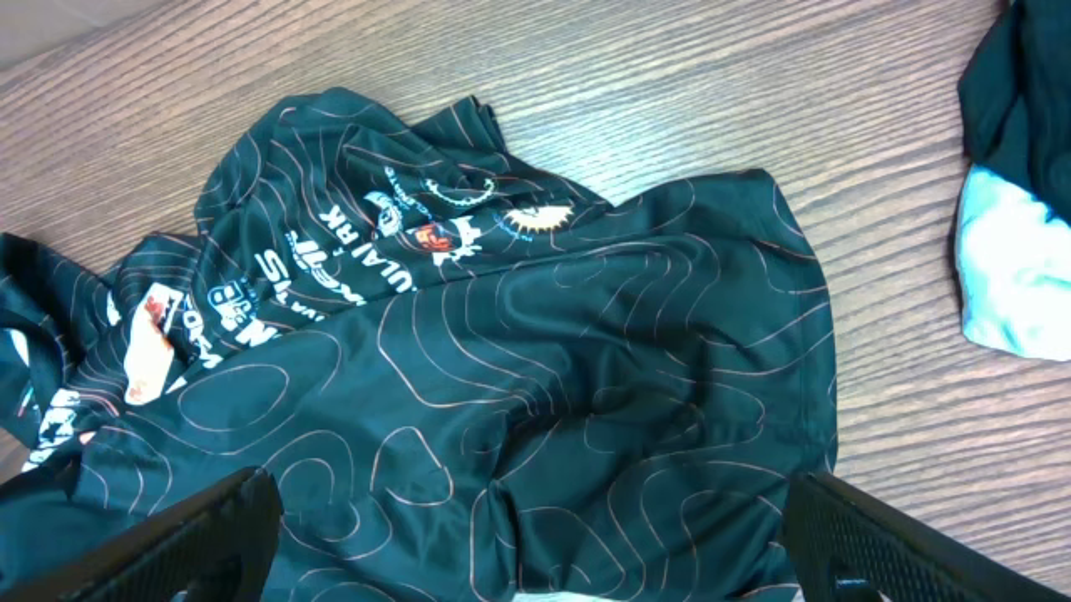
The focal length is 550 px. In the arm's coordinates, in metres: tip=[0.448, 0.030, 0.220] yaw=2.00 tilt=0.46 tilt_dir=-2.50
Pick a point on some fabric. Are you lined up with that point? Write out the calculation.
Fabric: pixel (511, 362)
Going straight down, the gripper lands at: (572, 371)
Error right in the image: about -0.035 m
Error up in the image: about 0.004 m
Image right, in the arm's axes = (cos(yaw), sin(yaw)) = (cos(2.00), sin(2.00)) = (-0.416, 0.909)
Image up, in the arm's axes = (-sin(yaw), cos(yaw)) = (-0.909, -0.416)
Move = error right * image right + error up * image up = -0.035 * (-0.416, 0.909) + 0.004 * (-0.909, -0.416) = (0.011, -0.033) m
Goal = tip + move = (0.448, 0.030) + (0.011, -0.033) = (0.459, -0.003) m
Length of the move = sqrt(0.011^2 + (-0.033)^2) = 0.035 m
Lined up (within 0.02 m)? 0.035 >= 0.02, so no
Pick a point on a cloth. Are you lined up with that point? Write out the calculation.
Cloth: pixel (1013, 243)
Going straight down, the gripper lands at: (572, 371)
Error right in the image: about 0.220 m
Error up in the image: about 0.068 m
Image right, in the arm's axes = (cos(yaw), sin(yaw)) = (cos(2.00), sin(2.00)) = (-0.416, 0.909)
Image up, in the arm's axes = (-sin(yaw), cos(yaw)) = (-0.909, -0.416)
Move = error right * image right + error up * image up = 0.220 * (-0.416, 0.909) + 0.068 * (-0.909, -0.416) = (-0.153, 0.172) m
Goal = tip + move = (0.448, 0.030) + (-0.153, 0.172) = (0.295, 0.202) m
Length of the move = sqrt((-0.153)^2 + 0.172^2) = 0.230 m
Lined up (within 0.02 m)? 0.230 >= 0.02, so no
